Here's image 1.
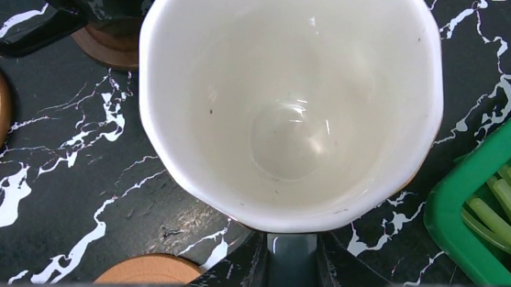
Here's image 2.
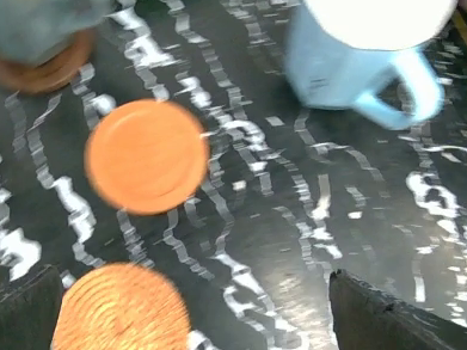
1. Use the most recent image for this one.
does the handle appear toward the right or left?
right
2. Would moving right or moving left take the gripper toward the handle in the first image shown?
left
